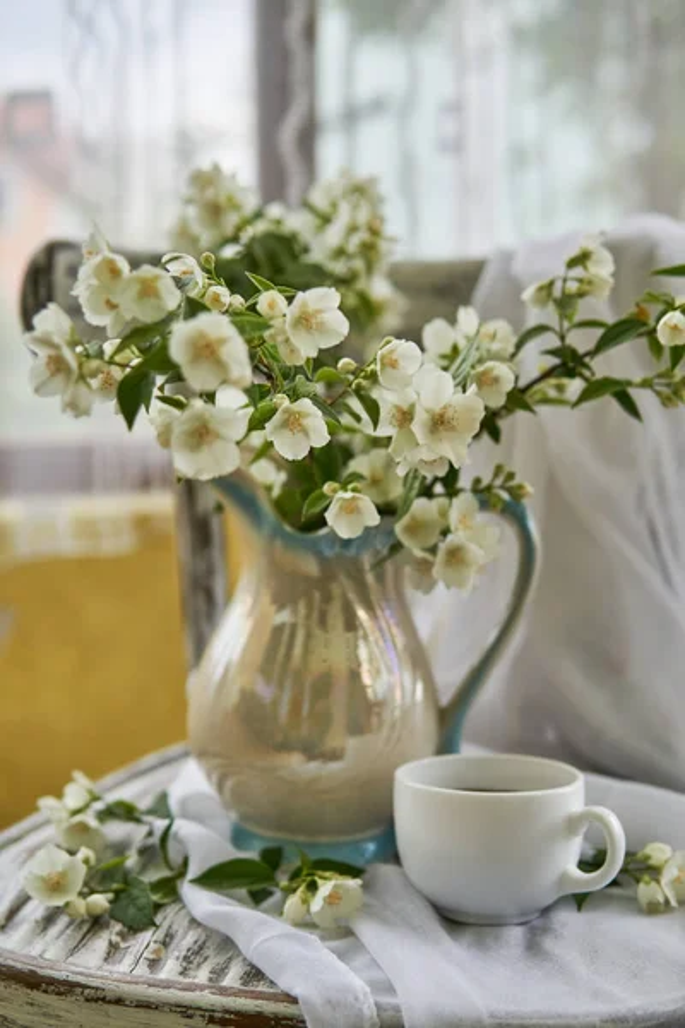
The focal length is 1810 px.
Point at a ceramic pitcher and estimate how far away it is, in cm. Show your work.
Pixel: (322, 684)
Edge pixels: (291, 842), (367, 530)
Size in pixels = √((367 − 291)² + (842 − 530)²) = 321 px
Physical size ≈ 15.8 cm
Distance from the camera = focal length × physical size / size in pixels = 1810 × 15.8 / 321 = 89.1 cm
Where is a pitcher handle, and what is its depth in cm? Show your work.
Pixel: (502, 629)
Edge pixels: (449, 753), (531, 518)
Size in pixels = √((531 − 449)² + (753 − 518)²) = 249 px
Physical size ≈ 12.7 cm
Distance from the camera = focal length × physical size / size in pixels = 1810 × 12.7 / 249 = 92.3 cm
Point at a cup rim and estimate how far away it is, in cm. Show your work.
Pixel: (488, 759)
Edge pixels: (394, 775), (583, 776)
Size in pixels = √((583 − 394)² + (776 − 775)²) = 189 px
Physical size ≈ 8.8 cm
Distance from the camera = focal length × physical size / size in pixels = 1810 × 8.8 / 189 = 84.3 cm
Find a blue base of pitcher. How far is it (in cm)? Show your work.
Pixel: (326, 848)
Edge pixels: (232, 840), (396, 850)
Size in pixels = √((396 − 232)² + (850 − 840)²) = 164 px
Physical size ≈ 8.2 cm
Distance from the camera = focal length × physical size / size in pixels = 1810 × 8.2 / 164 = 90.5 cm
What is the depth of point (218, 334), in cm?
68.7
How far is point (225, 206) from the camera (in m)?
1.076
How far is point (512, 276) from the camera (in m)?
1.126
